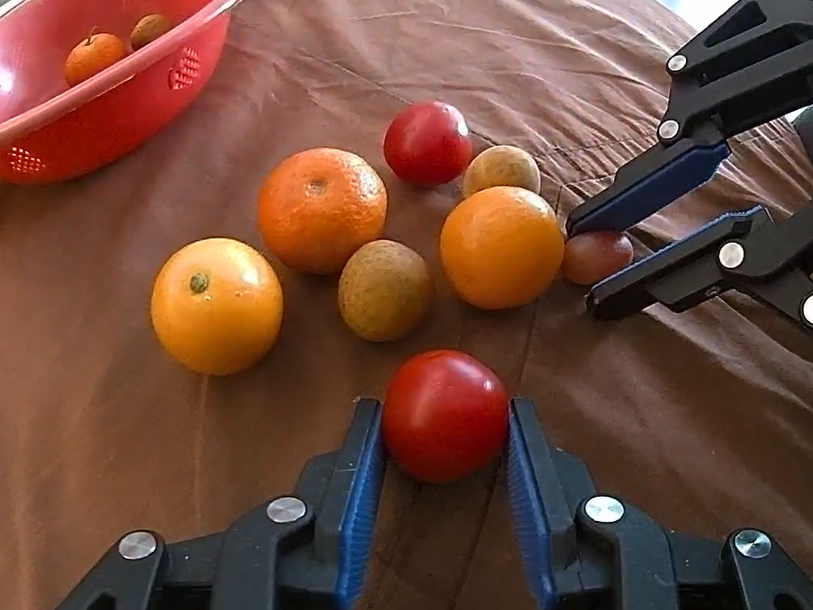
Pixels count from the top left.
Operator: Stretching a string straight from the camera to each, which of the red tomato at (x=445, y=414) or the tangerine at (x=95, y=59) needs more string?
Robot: The tangerine.
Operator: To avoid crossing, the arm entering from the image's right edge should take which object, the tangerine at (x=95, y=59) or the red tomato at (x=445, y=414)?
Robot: The red tomato.
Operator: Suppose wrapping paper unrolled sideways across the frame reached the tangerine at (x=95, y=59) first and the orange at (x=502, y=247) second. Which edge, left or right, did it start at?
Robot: Left.
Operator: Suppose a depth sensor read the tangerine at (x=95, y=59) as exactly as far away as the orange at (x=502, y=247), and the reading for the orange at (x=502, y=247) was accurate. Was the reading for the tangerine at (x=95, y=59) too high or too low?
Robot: Too low.
